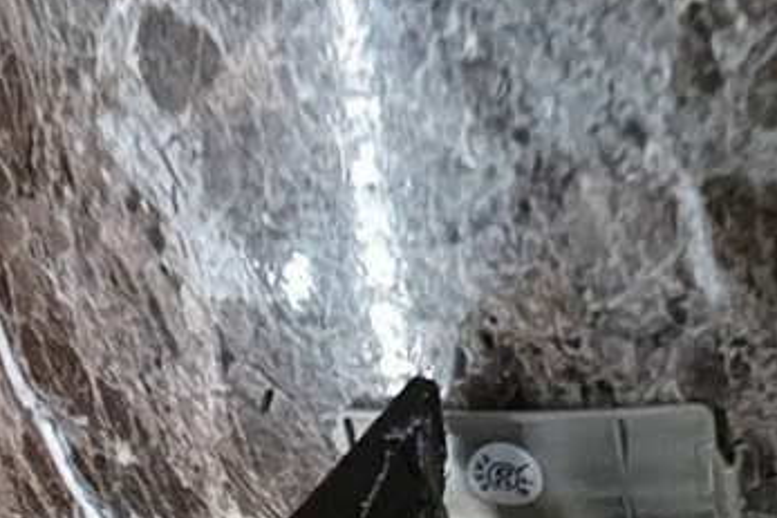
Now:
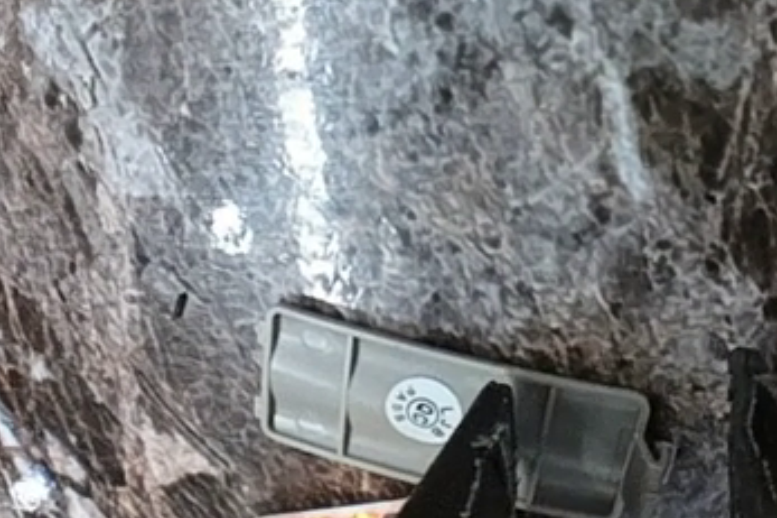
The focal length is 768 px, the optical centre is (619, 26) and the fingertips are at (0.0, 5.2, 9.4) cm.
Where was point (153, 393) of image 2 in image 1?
[240, 480]
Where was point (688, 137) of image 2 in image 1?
[761, 241]
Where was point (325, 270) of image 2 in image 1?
[409, 370]
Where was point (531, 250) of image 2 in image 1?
[611, 350]
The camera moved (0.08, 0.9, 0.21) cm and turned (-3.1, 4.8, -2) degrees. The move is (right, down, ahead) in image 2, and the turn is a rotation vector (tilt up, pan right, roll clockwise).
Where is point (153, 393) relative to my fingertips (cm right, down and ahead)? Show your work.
Match in image 1: (240, 480)
Lens distortion: too large to triangulate
Depth ≈ 10.0 cm
Right of the camera ≈ -7.6 cm
Down from the camera ≈ 6.0 cm
From the fingertips = (right, down, depth) - fingertips = (-7.6, 6.0, 10.0) - (0.0, 5.2, 9.4) = (-7.6, 0.8, 0.6) cm
Would the fingertips close on that exact spot? no
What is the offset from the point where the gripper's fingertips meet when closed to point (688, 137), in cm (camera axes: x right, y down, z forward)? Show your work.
Match in image 1: (761, 241)
Lens distortion: too large to triangulate
Depth ≈ 9.7 cm
Right of the camera = (x - centre x) * depth / focal length = (688 - 619) * 9.7 / 768 = 0.9 cm
Down from the camera = (y - centre y) * depth / focal length = (137 - 26) * 9.7 / 768 = 1.4 cm
From the fingertips = (right, down, depth) - fingertips = (0.9, 1.4, 9.7) - (0.0, 5.2, 9.4) = (0.9, -3.8, 0.3) cm
Would the fingertips close on that exact spot? no
